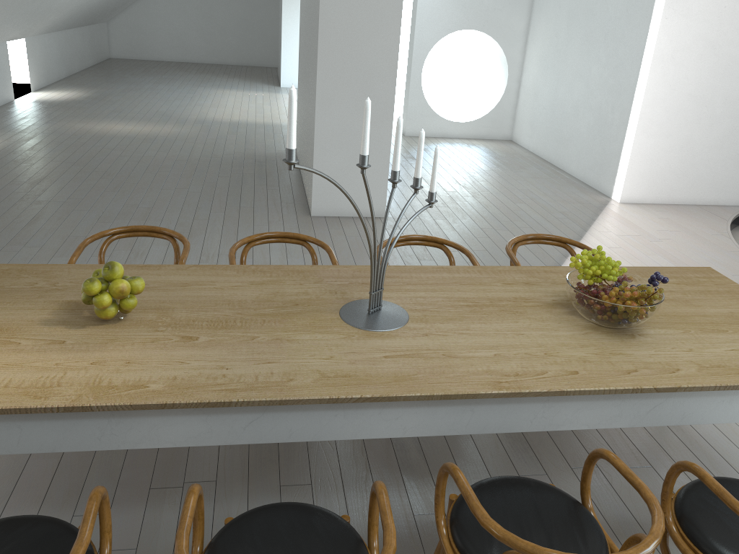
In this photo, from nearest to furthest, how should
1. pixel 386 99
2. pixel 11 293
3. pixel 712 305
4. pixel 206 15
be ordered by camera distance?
pixel 11 293 < pixel 712 305 < pixel 386 99 < pixel 206 15

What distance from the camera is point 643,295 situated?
231 centimetres

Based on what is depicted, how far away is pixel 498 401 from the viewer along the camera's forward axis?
205cm

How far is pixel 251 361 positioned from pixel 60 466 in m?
1.23

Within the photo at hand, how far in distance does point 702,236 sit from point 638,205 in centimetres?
102

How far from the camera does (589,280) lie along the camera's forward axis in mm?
2492

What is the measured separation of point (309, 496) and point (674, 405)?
144 centimetres

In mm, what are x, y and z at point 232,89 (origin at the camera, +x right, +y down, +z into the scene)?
(-2850, -3518, 13330)

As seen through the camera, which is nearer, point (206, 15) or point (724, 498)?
point (724, 498)

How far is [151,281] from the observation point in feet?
8.38

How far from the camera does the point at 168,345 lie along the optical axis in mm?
2112

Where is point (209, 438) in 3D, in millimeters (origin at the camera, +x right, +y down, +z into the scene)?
(-483, 545, 1933)

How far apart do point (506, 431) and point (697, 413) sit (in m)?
0.69

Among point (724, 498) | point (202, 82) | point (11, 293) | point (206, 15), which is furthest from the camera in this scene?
point (206, 15)

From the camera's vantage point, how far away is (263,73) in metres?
16.2

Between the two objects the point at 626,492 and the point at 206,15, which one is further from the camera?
the point at 206,15

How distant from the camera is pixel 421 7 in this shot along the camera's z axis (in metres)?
9.26

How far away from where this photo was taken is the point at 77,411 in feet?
5.86

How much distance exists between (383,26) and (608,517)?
13.9ft

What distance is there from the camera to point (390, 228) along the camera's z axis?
581 cm

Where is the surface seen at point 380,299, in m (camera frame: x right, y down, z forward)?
(0.04, 0.16, 2.42)

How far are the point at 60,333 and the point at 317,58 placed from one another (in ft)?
12.9

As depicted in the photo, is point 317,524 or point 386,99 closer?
point 317,524
